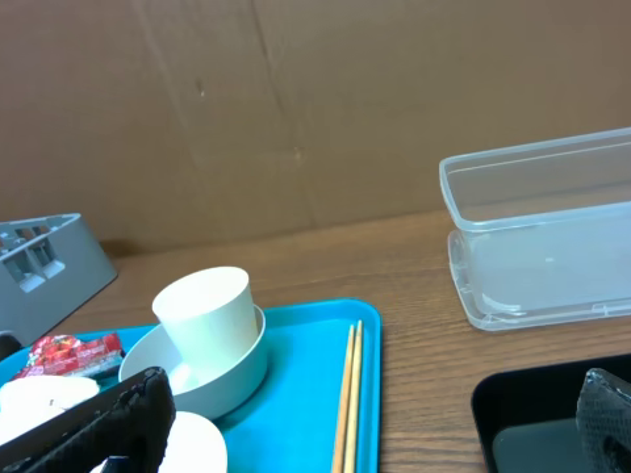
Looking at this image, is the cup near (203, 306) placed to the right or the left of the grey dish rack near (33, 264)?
right
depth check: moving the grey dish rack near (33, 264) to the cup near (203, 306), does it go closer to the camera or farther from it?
closer
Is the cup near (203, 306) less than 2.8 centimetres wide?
no
